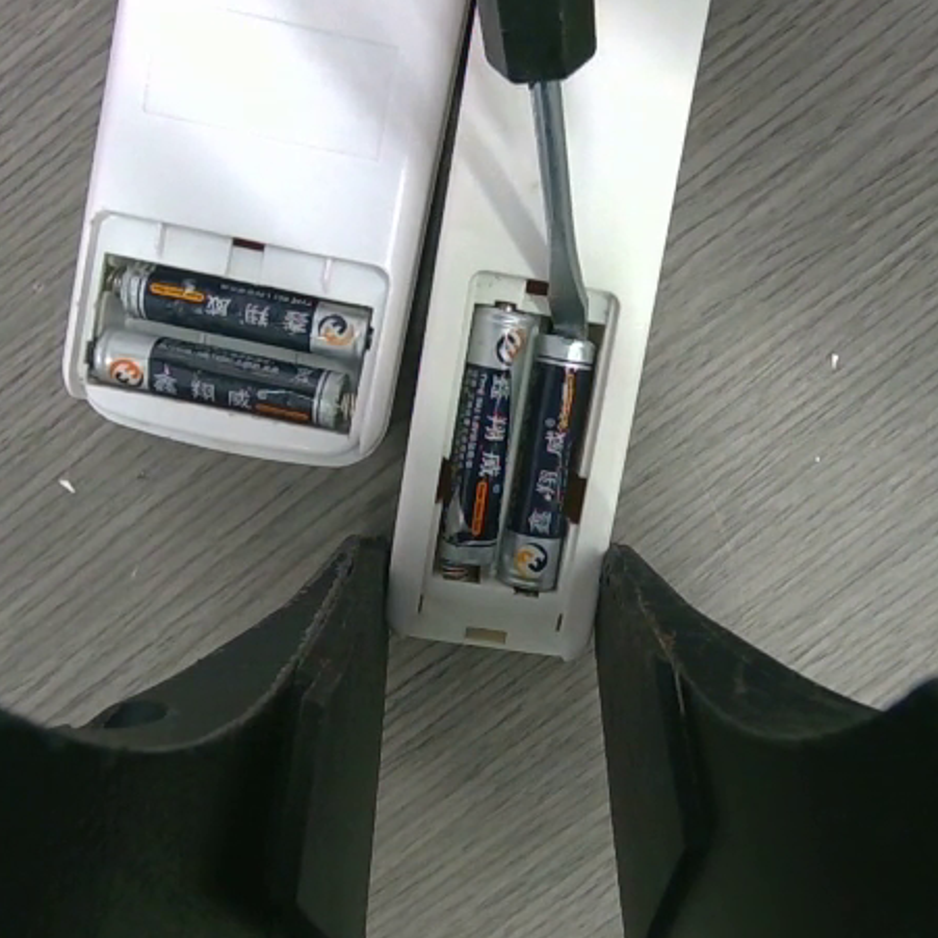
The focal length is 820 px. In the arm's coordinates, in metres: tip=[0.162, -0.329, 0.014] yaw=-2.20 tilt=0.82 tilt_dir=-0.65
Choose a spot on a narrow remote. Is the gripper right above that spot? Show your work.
Narrow remote: pixel (552, 337)
Where the gripper would land: (493, 562)
Gap right in the image: about 0.008 m
Gap up in the image: about 0.039 m
Image right, in the arm's axes = (cos(yaw), sin(yaw)) = (cos(-2.20), sin(-2.20)) = (-0.589, -0.808)
Image up, in the arm's axes = (-sin(yaw), cos(yaw)) = (0.808, -0.589)
Move = gap right * image right + gap up * image up = 0.008 * (-0.589, -0.808) + 0.039 * (0.808, -0.589) = (0.027, -0.029) m
New position = tip + move = (0.162, -0.329) + (0.027, -0.029) = (0.189, -0.358) m
Length of the move = sqrt(0.027^2 + (-0.029)^2) = 0.040 m
Lined up (within 0.02 m)? 0.040 >= 0.02, so no
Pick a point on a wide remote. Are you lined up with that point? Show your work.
Wide remote: pixel (263, 150)
Where the gripper would land: (493, 562)
Gap right in the image: about -0.037 m
Gap up in the image: about 0.070 m
Image right, in the arm's axes = (cos(yaw), sin(yaw)) = (cos(-2.20), sin(-2.20)) = (-0.589, -0.808)
Image up, in the arm's axes = (-sin(yaw), cos(yaw)) = (0.808, -0.589)
Move = gap right * image right + gap up * image up = -0.037 * (-0.589, -0.808) + 0.070 * (0.808, -0.589) = (0.078, -0.011) m
New position = tip + move = (0.162, -0.329) + (0.078, -0.011) = (0.240, -0.340) m
Length of the move = sqrt(0.078^2 + (-0.011)^2) = 0.079 m
Lined up (within 0.02 m)? 0.079 >= 0.02, so no
